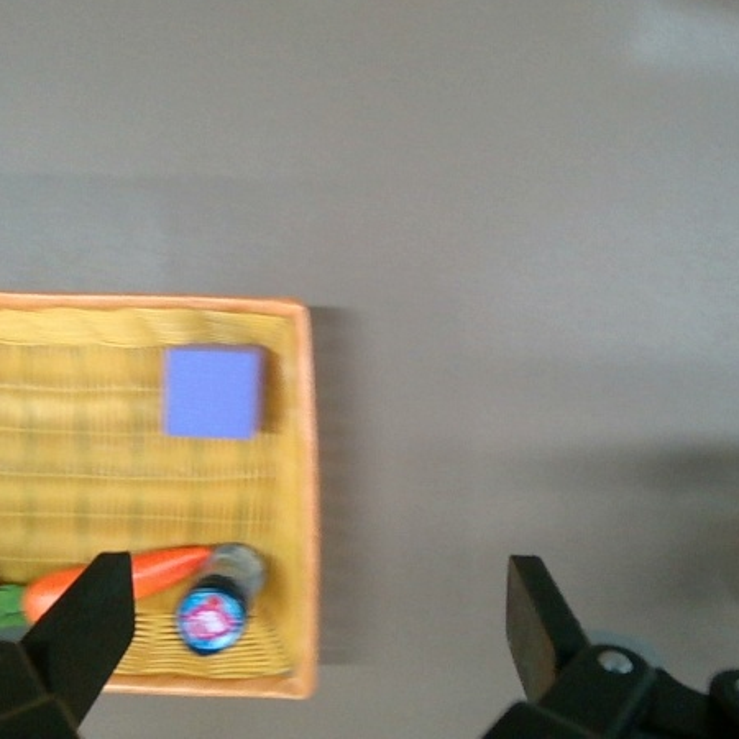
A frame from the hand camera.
[request] If the carrot were pushed a little toward the left edge of the frame, would it get farther from the centre?
[reply] yes
[request] Which half of the frame is the worse place to drop a tool that must not touch the carrot, right or left?
[reply] left
[request] Would you be wrong to say the purple block at 214,381 is in neither the centre nor the right of the picture?
[reply] no
[request] In a 1x2 grid whose cells are indexed by increasing x, which cell contains the purple block at 214,381, column 0 or column 1?
[reply] column 0
